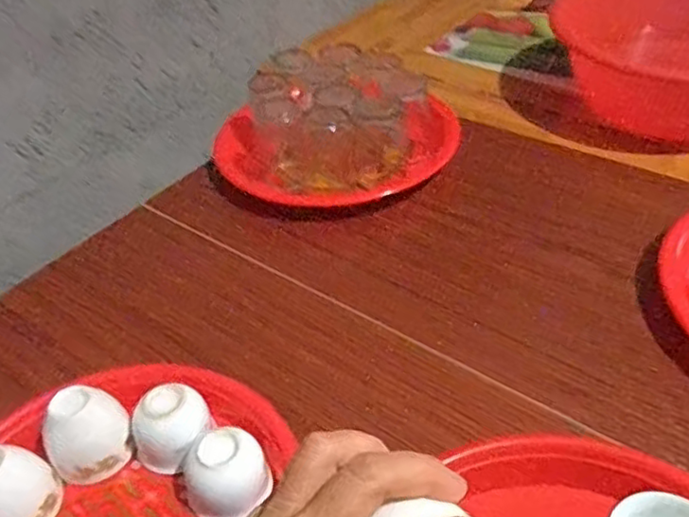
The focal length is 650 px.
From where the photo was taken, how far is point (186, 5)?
0.87 m

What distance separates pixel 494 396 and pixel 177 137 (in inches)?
24.01

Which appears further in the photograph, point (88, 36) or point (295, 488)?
point (88, 36)

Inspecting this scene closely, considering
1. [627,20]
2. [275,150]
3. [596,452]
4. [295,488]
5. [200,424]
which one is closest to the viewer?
[295,488]

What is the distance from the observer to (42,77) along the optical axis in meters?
0.76

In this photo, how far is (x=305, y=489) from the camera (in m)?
0.25

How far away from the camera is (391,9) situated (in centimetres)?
112.6

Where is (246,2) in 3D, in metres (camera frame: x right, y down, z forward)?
(-0.142, -0.370, 0.943)

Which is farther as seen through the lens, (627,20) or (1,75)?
(627,20)

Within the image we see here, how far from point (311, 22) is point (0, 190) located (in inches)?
21.48

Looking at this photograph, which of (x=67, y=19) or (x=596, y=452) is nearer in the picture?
(x=596, y=452)

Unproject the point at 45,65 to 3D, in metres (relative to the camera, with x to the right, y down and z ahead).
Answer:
(-0.349, -0.225, 0.763)

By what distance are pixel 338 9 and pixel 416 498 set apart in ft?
3.19

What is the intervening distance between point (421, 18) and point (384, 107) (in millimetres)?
532

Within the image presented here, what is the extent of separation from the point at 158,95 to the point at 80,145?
4.97 inches

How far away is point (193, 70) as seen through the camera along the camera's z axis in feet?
2.99

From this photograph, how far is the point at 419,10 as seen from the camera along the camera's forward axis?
3.664 ft

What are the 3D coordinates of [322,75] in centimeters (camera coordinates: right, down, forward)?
(-2.4, -20.0, 71.3)

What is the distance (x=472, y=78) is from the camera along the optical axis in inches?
35.08

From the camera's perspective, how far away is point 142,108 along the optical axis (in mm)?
878

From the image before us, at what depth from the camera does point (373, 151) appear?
0.69m

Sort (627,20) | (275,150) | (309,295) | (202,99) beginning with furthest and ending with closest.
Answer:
(202,99) > (627,20) > (275,150) > (309,295)

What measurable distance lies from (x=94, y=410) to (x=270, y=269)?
0.727 ft
